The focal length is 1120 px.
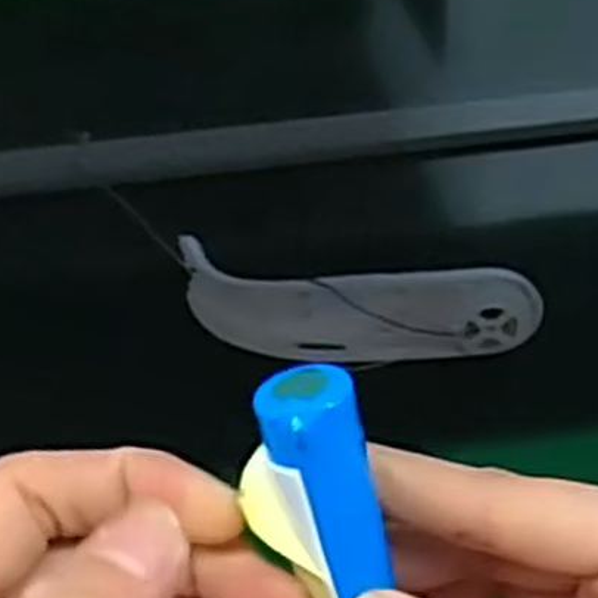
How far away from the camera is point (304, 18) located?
2.633 metres

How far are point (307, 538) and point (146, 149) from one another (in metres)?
0.620

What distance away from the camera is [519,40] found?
190.4cm

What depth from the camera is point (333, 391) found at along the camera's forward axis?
20.1 cm

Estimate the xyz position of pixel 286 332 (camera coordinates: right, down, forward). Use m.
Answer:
(-0.007, 0.018, 0.614)

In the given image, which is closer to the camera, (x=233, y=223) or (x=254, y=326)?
(x=254, y=326)

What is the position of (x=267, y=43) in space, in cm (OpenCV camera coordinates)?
(-7.3, -58.8, 266.1)

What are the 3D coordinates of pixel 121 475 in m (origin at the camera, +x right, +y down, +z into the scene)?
(-0.034, 0.034, 0.214)

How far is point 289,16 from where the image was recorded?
2626mm

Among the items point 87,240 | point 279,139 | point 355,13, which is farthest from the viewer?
point 355,13

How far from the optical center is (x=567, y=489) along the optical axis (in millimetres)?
207

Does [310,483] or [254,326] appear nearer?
[310,483]

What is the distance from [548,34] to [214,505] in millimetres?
1779

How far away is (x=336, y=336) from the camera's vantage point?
0.614m

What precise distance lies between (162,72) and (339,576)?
2552mm

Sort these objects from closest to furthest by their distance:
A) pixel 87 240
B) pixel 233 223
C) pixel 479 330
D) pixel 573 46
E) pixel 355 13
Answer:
pixel 479 330 < pixel 233 223 < pixel 87 240 < pixel 573 46 < pixel 355 13

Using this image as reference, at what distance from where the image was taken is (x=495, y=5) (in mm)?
1869

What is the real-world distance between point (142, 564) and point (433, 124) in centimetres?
67.7

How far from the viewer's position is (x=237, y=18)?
2616mm

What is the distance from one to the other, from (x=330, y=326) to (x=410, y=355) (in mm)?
46

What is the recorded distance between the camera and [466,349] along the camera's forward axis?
23.61 inches

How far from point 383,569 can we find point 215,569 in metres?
0.033

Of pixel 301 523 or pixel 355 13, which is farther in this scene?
pixel 355 13
